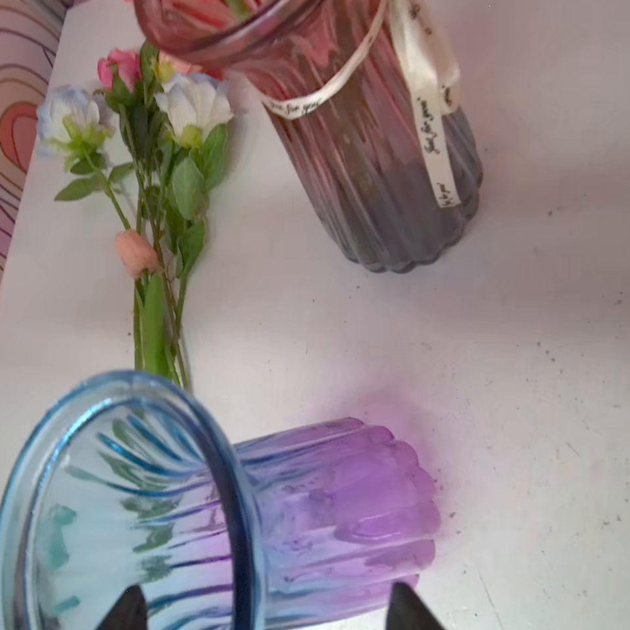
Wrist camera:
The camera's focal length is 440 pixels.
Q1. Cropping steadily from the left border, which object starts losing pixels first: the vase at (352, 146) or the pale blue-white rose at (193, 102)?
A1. The pale blue-white rose.

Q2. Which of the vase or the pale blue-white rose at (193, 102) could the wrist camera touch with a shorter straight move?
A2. The vase.

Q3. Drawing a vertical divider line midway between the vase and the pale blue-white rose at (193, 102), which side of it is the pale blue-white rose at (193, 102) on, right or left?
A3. Left.

